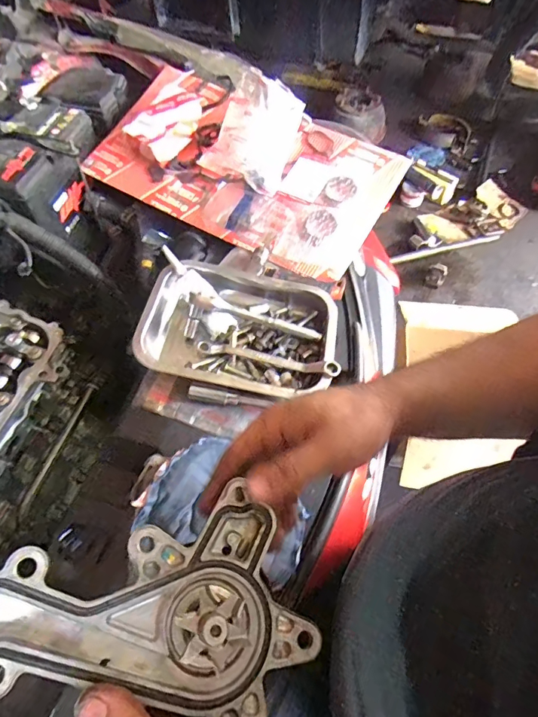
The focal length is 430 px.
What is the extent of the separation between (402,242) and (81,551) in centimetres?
184.4

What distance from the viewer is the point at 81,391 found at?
812 mm

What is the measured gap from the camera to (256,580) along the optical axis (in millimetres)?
270

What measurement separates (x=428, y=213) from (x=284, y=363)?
187.0cm

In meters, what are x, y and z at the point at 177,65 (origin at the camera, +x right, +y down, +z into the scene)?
(-0.187, -0.599, 0.886)

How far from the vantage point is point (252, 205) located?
741 millimetres

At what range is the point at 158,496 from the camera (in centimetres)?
45.1

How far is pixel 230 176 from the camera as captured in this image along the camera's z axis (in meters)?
0.75

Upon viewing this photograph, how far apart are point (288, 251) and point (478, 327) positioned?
106.1cm

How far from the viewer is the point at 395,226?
211.4 cm

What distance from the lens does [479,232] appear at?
2.07m

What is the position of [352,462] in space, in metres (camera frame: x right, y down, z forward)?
(0.054, 0.067, 0.282)

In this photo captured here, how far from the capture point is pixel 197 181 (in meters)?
0.78

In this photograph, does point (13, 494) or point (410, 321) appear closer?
point (13, 494)

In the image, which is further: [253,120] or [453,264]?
[453,264]

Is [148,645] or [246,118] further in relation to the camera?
[246,118]

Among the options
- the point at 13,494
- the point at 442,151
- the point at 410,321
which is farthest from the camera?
the point at 442,151

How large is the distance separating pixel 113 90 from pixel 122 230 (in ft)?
0.94

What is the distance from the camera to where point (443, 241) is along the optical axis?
6.636ft

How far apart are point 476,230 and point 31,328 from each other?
6.720 ft

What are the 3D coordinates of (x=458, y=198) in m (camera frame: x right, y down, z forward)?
(0.941, -0.795, 2.150)

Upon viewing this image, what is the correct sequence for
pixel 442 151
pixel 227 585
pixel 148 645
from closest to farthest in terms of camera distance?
pixel 148 645 < pixel 227 585 < pixel 442 151

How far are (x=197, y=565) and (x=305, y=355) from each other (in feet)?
1.22
